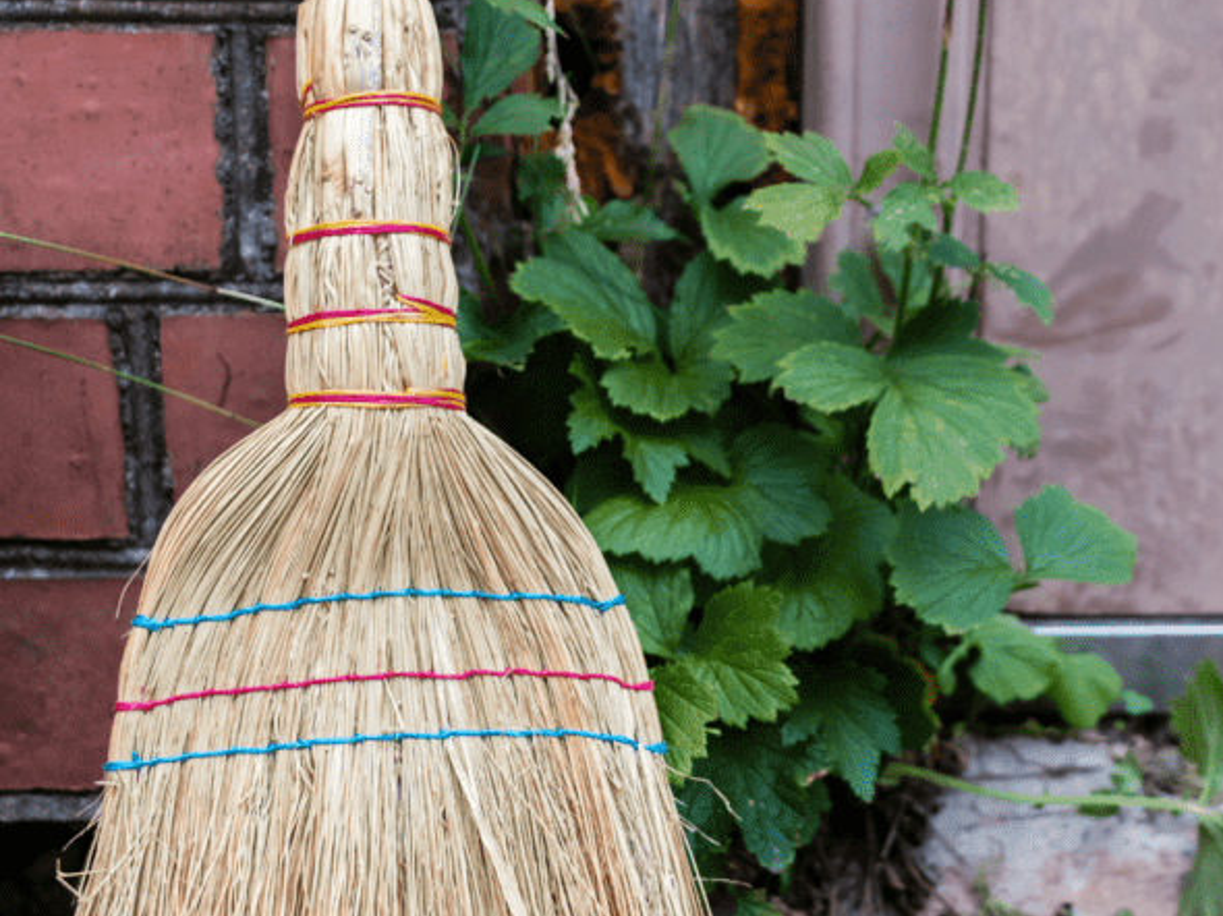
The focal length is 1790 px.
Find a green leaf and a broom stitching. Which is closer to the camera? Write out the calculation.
Green leaf: at (685, 527), depth ≈ 51.1 cm
Broom stitching: at (403, 736), depth ≈ 45.4 cm
Compare the depths: 45.4 < 51.1
Closer: broom stitching
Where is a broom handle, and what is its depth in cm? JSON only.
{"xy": [370, 17], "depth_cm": 48.5}
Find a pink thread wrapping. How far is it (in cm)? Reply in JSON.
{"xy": [390, 676], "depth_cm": 45.7}
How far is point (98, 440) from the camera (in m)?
0.568
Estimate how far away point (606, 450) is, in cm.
53.5
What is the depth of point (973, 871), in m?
0.596
